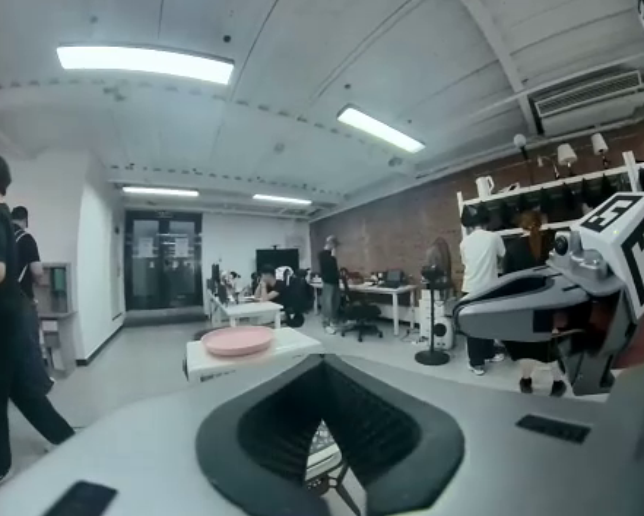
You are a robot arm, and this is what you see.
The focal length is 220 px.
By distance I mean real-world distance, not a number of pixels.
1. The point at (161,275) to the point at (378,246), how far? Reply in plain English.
Roughly 4.81 m.
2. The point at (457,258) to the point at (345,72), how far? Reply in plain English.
Roughly 2.95 m.
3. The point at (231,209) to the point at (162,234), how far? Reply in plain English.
Roughly 1.69 m.
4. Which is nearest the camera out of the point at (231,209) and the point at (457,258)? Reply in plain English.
The nearer one is the point at (457,258).
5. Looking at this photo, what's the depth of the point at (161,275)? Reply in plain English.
Looks like 4.32 m.
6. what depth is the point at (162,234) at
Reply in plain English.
I'd estimate 4.34 m.
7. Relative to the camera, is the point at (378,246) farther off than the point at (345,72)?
Yep
